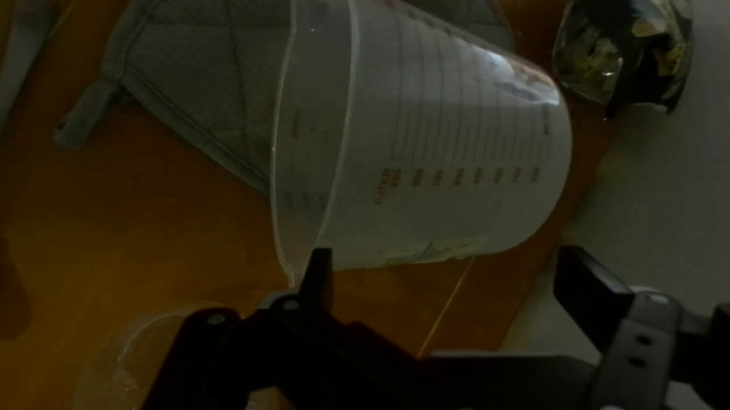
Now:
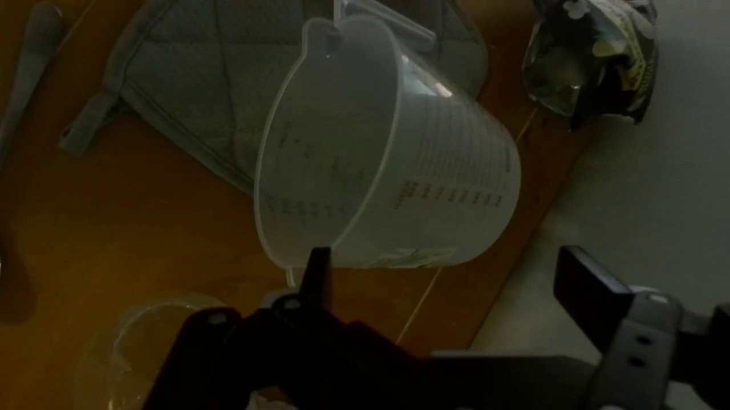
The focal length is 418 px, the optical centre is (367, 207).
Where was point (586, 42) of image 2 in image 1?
[625, 21]
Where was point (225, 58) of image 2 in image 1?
[236, 43]
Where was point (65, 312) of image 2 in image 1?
[63, 326]
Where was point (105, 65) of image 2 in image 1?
[104, 50]
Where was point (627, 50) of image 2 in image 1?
[668, 29]
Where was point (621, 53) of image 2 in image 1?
[663, 32]
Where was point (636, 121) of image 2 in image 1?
[669, 110]
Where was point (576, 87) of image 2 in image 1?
[608, 74]
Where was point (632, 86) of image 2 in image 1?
[670, 71]
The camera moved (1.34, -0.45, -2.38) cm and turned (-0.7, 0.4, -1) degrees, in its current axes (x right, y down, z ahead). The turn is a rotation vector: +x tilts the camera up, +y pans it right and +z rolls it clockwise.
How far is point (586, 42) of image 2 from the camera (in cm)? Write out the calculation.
Same point in image 1: (625, 21)
Lens distortion: small
Without the rotation = (625, 21) rotated by (0.7, -0.4, 1) degrees = (626, 20)
Parallax in x = 626 − 586 = 40 px
Pixels from centre = 626 − 367 = 259 px
Depth = (focal length × move right − pixels from centre × move ahead) ÷ parallax = (418 × 1.34 − 259 × (-2.38)) ÷ 40 = (560.12 − (-616.42)) ÷ 40 = 1176.54 ÷ 40 = 29.4 cm
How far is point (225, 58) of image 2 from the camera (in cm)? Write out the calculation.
Same point in image 1: (236, 43)
Lens distortion: small
Without the rotation = (236, 43) rotated by (0.7, -0.4, 1) degrees = (235, 34)
Parallax in y = 34 − 58 = -24 px
Pixels from centre = 34 − 207 = -173 px
Depth = (focal length × move down − pixels from centre × move ahead) ÷ parallax = (418 × (-0.45) − (-173) × (-2.38)) ÷ (-24) = (-188.1 − 411.74) ÷ (-24) = -599.84 ÷ (-24) = 25.0 cm
